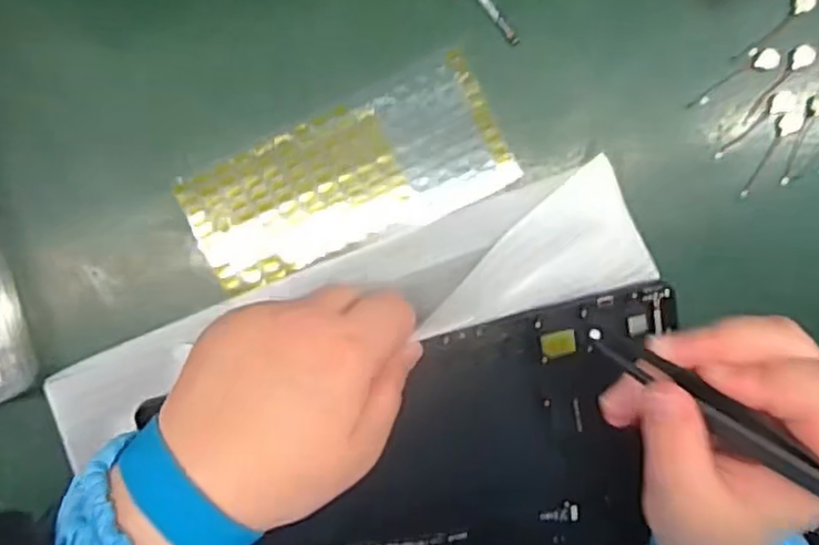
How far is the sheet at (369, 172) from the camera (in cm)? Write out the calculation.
Edges: (198, 251), (492, 111)
Physical size ≈ 15.2 cm
Size in the image = √((492 - 198)² + (251 - 111)²) = 326 px
Focal length ≈ 730 px
Distance = focal length · physical size / size in the image = 730 · 15.2 / 326 = 34.0 cm
